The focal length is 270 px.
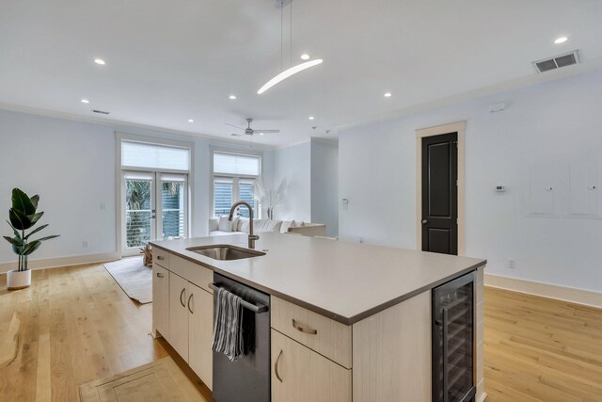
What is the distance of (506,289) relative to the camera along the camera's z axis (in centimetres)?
379

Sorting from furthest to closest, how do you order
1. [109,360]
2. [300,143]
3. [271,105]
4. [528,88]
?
[300,143] > [271,105] > [528,88] > [109,360]

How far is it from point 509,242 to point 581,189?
1.00 meters

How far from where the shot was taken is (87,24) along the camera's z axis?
251 centimetres

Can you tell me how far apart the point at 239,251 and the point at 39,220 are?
5124mm

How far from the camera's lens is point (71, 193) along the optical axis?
5.27 metres

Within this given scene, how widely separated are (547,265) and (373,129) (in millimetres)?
3450

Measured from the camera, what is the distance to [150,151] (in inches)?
246

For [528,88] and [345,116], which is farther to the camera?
[345,116]

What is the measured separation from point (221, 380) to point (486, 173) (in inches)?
168

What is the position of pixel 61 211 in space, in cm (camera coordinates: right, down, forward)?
(-453, 20, 517)

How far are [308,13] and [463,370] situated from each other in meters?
2.80

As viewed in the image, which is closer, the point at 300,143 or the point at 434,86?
the point at 434,86

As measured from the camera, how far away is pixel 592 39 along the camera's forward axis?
8.95 feet

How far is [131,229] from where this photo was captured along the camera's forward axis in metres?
6.02

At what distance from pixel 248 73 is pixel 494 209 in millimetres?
3905

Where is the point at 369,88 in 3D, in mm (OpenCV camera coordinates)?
(999, -1640, 4004)

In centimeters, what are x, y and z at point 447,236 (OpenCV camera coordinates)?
(238, 58, 445)

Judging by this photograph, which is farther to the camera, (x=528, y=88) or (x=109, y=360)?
(x=528, y=88)

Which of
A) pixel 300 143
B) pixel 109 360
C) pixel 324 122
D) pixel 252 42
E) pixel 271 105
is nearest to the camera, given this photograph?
pixel 109 360

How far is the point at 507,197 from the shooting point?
3.84 metres

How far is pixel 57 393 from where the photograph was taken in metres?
1.83

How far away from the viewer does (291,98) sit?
14.4ft
